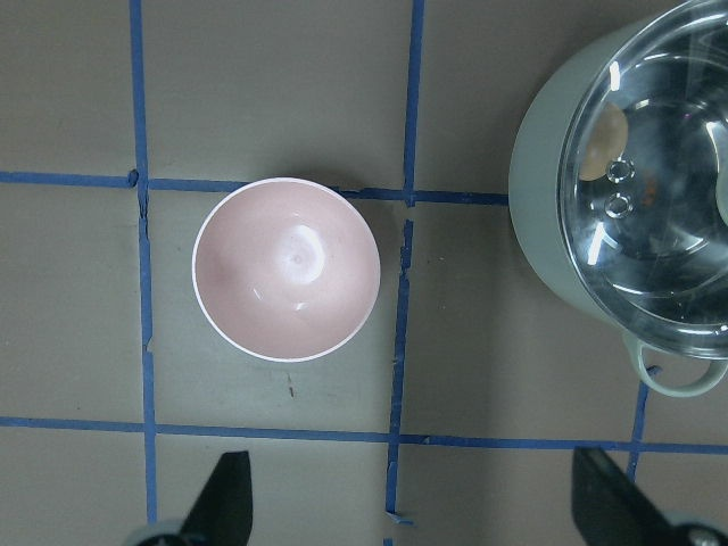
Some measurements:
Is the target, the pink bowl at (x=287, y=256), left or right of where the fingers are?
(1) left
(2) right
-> (1) left
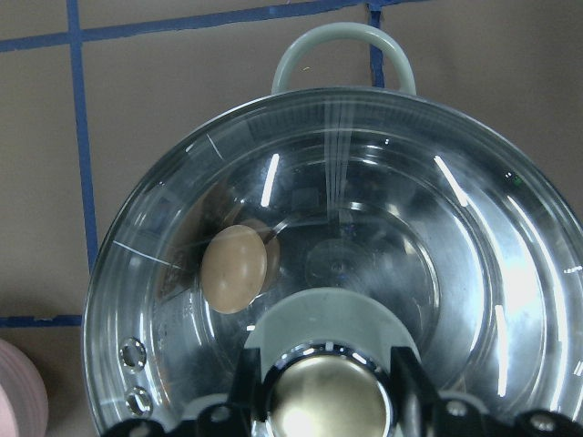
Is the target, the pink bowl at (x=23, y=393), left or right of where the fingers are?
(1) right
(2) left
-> (2) left
